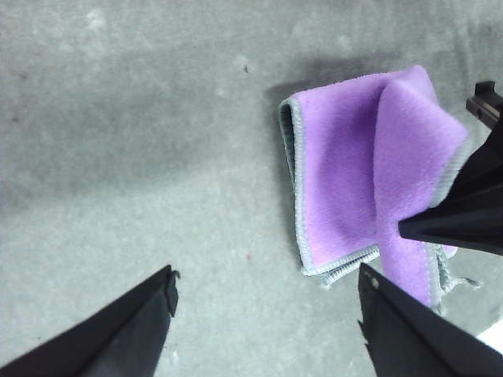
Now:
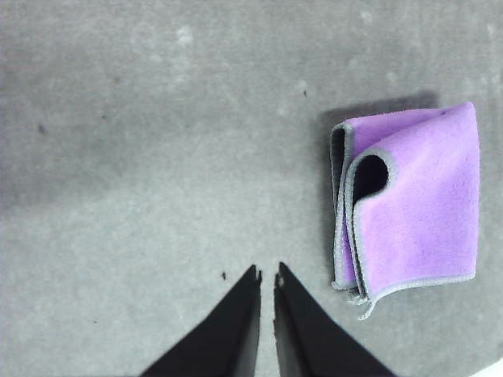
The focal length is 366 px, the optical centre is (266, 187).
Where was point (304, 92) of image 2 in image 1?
[245, 68]
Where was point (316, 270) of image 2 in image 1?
[281, 257]
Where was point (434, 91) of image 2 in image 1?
[394, 52]
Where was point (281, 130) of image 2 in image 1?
[224, 112]
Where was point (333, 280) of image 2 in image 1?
[301, 265]
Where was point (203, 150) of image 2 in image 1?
[135, 143]
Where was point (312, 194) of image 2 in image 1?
[267, 178]
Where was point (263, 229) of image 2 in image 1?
[216, 221]
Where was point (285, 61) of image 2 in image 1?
[218, 35]
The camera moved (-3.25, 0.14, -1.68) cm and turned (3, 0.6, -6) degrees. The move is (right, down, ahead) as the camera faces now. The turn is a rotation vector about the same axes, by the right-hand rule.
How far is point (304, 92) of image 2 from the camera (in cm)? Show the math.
In image 1: (245, 68)
Lens distortion: small
Without the rotation = (245, 68) rotated by (-3, -0.6, 6) degrees = (253, 87)
Parallax in x = 253 - 304 = -51 px
Pixels from centre = 253 - 266 = -13 px
Depth = (focal length × move right - pixels from centre × move ahead) / parallax = (366 × (-3.25) - (-13) × (-1.68)) / (-51) = (-1189.5 - 21.84) / (-51) = -1211.34 / (-51) = 23.8 cm
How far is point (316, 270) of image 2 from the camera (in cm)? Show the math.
In image 1: (281, 257)
Lens distortion: small
Without the rotation = (281, 257) rotated by (-3, -0.6, 6) degrees = (269, 278)
Parallax in x = 269 - 316 = -47 px
Pixels from centre = 269 - 266 = 3 px
Depth = (focal length × move right - pixels from centre × move ahead) / parallax = (366 × (-3.25) - 3 × (-1.68)) / (-47) = (-1189.5 - (-5.04)) / (-47) = -1184.46 / (-47) = 25.2 cm
